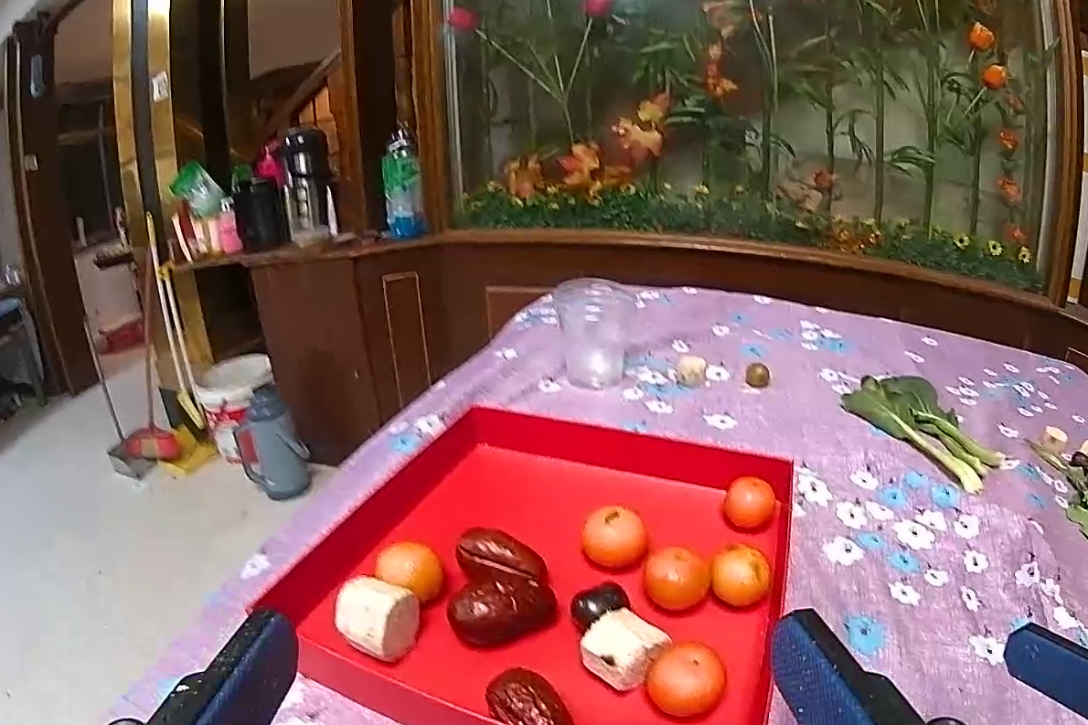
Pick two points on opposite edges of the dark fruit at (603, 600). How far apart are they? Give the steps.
Real span: about 2.8 cm
Edges: (571, 617), (624, 590)
Span in pixels = sqrt((624 - 571)^2 + (617 - 590)^2) = 59 px
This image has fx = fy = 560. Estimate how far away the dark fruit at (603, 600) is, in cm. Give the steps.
Distance from the camera = focal length * real span / span in pixels = 560 * 2.8 / 59 = 26.6 cm
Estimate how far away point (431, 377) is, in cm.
170.4
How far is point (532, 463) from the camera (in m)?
0.399
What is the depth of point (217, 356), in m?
1.915
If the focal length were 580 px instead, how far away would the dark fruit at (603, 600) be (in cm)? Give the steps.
Distance from the camera = focal length * real span / span in pixels = 580 * 2.8 / 59 = 27.5 cm
